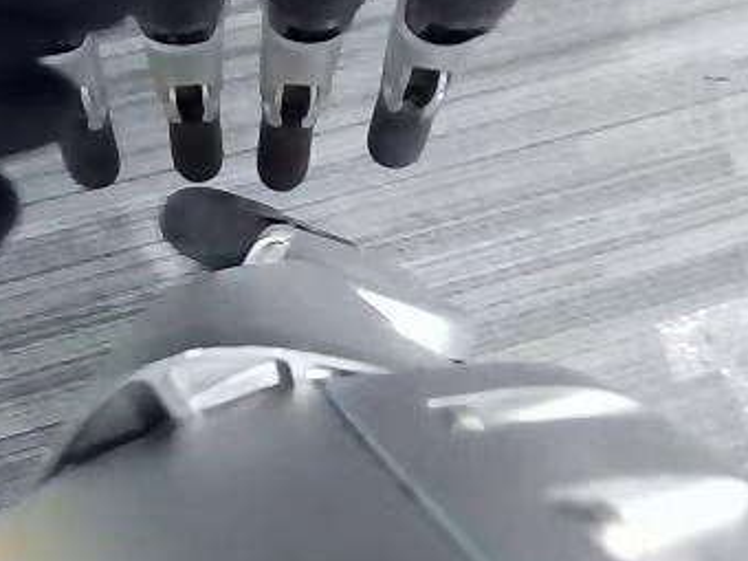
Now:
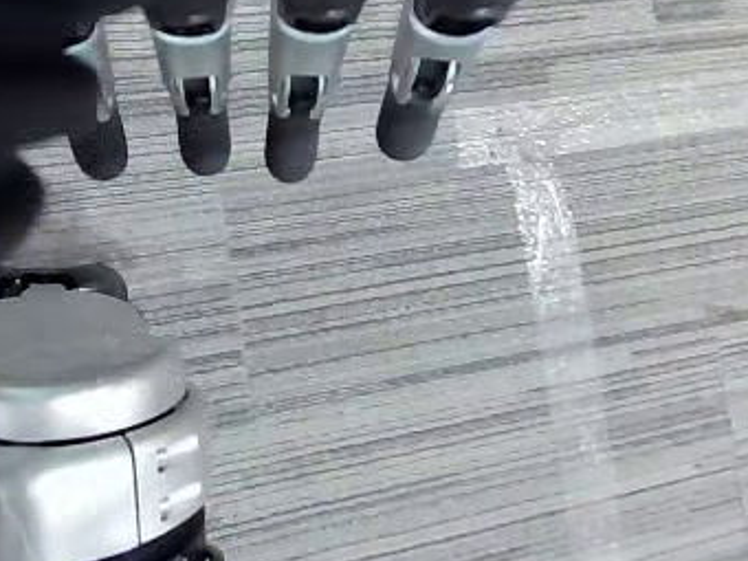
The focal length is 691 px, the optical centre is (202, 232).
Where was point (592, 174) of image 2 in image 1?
out of view
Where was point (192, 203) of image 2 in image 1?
hidden
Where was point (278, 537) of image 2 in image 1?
out of view
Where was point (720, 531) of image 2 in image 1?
out of view
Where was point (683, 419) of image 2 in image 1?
out of view
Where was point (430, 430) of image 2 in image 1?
out of view
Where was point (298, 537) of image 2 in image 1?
out of view
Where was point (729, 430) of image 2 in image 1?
out of view
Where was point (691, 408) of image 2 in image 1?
out of view
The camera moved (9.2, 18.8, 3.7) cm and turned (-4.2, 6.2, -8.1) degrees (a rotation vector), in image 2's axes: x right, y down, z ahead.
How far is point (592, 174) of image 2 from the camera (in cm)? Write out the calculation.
In image 1: out of view, so can't triangulate
Estimated depth: about 61.4 cm
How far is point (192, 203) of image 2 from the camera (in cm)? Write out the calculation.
In image 1: hidden, so can't triangulate
Estimated depth: about 55.0 cm
